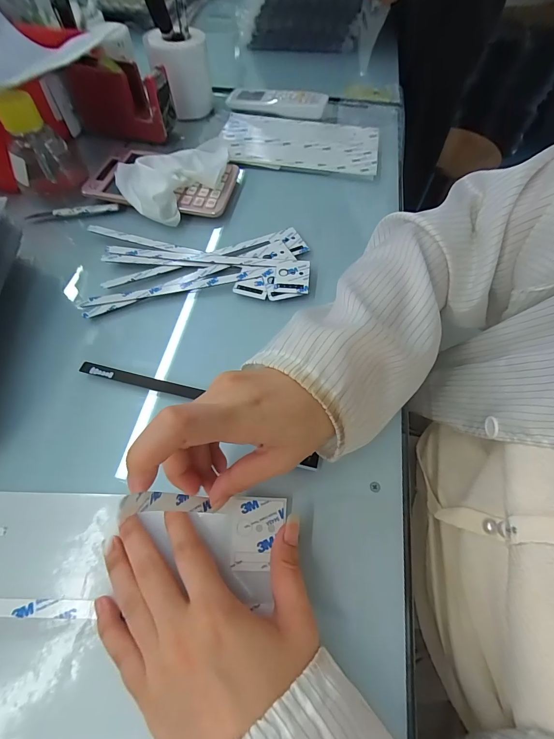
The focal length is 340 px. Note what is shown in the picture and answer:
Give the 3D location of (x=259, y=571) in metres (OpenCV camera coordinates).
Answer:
(-0.012, 0.136, 0.227)

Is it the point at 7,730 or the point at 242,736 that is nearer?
the point at 242,736

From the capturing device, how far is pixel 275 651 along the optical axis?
0.174m

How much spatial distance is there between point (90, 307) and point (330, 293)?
0.795 m

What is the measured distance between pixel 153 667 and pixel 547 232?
36.0 centimetres

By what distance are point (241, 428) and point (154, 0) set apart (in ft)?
2.006

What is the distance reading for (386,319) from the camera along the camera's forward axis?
0.244 metres

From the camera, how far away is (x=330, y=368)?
0.205 meters

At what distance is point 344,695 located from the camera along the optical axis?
0.170 m

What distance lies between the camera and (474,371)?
12.06 inches

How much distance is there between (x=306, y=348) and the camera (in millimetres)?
213

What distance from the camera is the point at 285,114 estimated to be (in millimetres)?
528

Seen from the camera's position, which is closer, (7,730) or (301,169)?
(7,730)

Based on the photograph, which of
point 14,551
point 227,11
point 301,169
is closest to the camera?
point 14,551

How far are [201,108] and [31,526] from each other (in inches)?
23.70

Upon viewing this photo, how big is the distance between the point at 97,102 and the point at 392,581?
2.201 feet

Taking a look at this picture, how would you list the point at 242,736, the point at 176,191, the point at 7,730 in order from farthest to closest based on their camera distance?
the point at 176,191, the point at 7,730, the point at 242,736

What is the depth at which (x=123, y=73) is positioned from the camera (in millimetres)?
457

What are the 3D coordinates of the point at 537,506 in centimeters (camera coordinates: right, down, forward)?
(17.1, 8.9, 22.2)

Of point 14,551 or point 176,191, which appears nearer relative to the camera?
point 14,551

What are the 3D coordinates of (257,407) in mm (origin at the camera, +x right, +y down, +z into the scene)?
(-10, 21, 182)

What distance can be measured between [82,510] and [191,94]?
58.5 centimetres

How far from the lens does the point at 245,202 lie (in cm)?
72.7
